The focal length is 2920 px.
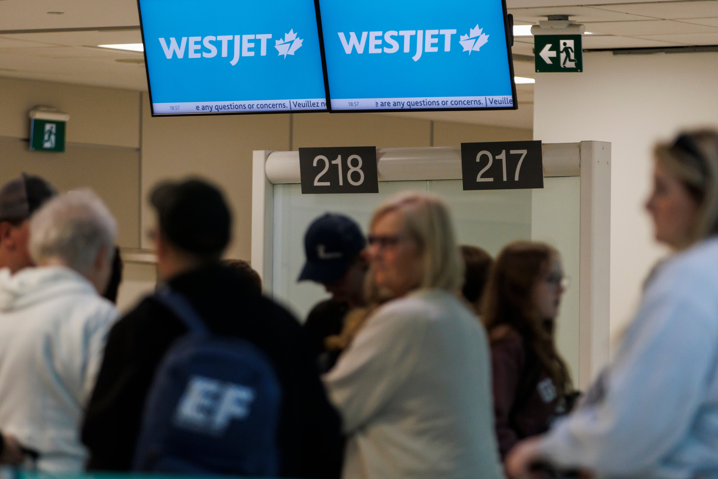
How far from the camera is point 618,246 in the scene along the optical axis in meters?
21.0

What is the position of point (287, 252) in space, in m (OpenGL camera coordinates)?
(-0.41, -0.07, -16.84)

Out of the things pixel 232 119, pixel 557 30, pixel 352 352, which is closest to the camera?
pixel 352 352

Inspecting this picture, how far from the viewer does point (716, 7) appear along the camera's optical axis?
706 inches

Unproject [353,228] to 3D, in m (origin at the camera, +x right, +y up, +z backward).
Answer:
(-0.02, 0.03, -8.69)

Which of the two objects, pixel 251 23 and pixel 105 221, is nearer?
pixel 105 221

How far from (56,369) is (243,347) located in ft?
4.80

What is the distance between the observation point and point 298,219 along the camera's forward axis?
1677cm

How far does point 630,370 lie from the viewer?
5.14m

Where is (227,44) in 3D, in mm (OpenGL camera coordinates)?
(-694, 1030, -15421)

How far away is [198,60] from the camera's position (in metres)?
15.6

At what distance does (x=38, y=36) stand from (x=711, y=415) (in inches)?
669

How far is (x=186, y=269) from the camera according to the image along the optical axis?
556 centimetres

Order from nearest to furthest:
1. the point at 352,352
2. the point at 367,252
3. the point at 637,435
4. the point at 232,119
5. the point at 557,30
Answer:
the point at 637,435 → the point at 352,352 → the point at 367,252 → the point at 557,30 → the point at 232,119

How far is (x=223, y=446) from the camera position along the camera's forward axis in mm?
5312

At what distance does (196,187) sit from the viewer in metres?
5.56

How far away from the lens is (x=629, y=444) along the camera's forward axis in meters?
5.17

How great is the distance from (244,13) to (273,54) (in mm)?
260

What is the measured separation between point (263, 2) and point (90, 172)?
13.1 m

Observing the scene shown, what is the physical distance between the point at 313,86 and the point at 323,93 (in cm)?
8

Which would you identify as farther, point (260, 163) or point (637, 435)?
point (260, 163)

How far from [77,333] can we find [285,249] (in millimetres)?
10147

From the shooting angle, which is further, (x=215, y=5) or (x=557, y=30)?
(x=557, y=30)
